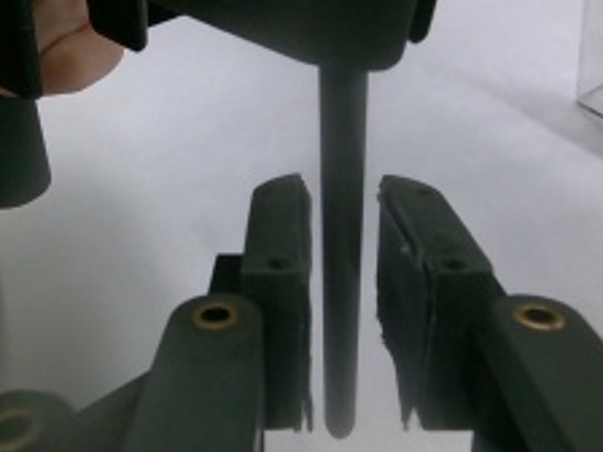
Which one is deeper in the image, the point at <504, 224> or the point at <453, 318>? Answer: point at <504, 224>
How much distance lies between the point at <520, 181> and the point at <453, 318>, point to point (centimeters)? Leave out the unit. Answer: 19.7
So how far is the point at <302, 20> from the point at <555, 127> (centimeters)? Leave out the unit. Answer: 23.6
I need to know which is nearer the camera, the point at <192, 22> or the point at <281, 9>. Answer: point at <281, 9>
Say how far the point at <192, 22> is from the point at <504, 224>. I need it in centimeters. Leave out the unit. Answer: 31.9
Checking: how far is the point at <302, 20> from my camera right now (centimeters)? Leave out the unit. Answer: 7.2
Has the point at <520, 181> got more than 10 centimeters of space between it and the camera? Answer: Yes.
Find the distance between the point at <555, 127> and the camera. I need it in centimeters. Leave out the unit. Answer: 27.4
